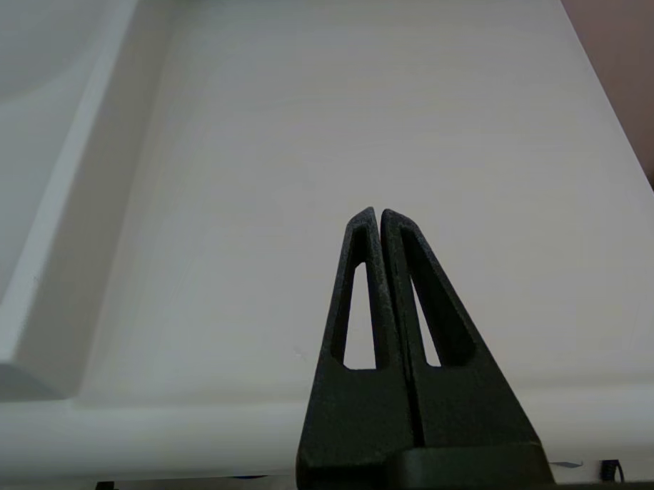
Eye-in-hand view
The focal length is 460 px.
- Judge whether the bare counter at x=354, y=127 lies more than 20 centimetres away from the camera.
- yes
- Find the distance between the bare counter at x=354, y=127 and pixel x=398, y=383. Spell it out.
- thirty-one centimetres
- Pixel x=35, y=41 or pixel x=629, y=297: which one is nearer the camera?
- pixel x=629, y=297
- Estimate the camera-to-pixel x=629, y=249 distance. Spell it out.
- twenty-nine centimetres
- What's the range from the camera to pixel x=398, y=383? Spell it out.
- eight centimetres
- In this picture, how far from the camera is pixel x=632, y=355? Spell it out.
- twenty-six centimetres
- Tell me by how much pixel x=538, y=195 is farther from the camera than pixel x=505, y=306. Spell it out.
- four centimetres
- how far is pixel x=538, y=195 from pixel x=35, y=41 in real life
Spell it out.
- forty-five centimetres
